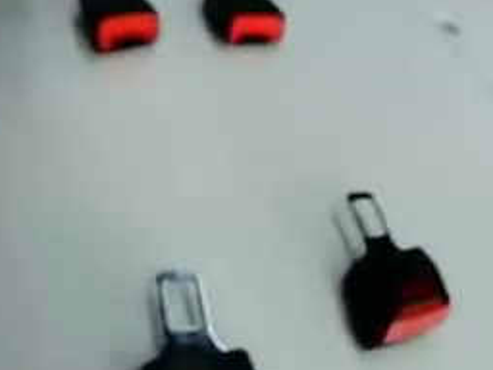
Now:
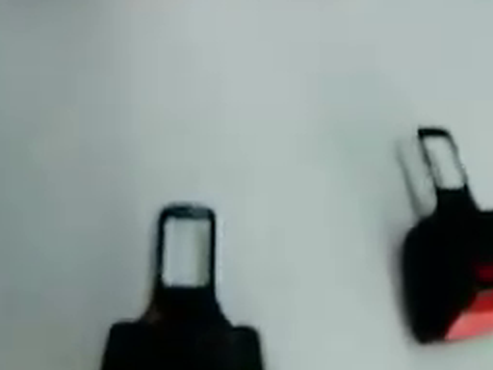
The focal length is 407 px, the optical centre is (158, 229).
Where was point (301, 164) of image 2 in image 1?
[258, 226]
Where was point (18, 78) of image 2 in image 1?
[16, 156]
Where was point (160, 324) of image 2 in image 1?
[176, 352]
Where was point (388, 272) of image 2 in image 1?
[333, 300]
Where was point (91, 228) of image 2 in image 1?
[100, 285]
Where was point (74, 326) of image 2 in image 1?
[96, 365]
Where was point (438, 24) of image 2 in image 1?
[360, 97]
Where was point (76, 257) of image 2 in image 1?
[90, 309]
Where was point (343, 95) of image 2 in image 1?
[286, 168]
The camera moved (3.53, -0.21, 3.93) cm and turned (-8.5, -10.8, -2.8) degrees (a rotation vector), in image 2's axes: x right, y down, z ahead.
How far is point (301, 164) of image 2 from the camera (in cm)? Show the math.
Same point in image 1: (258, 226)
Lens distortion: too large to triangulate
Depth ~ 16.2 cm
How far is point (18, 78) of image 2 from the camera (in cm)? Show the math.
Same point in image 1: (16, 156)
Lens distortion: too large to triangulate
Depth ~ 19.4 cm
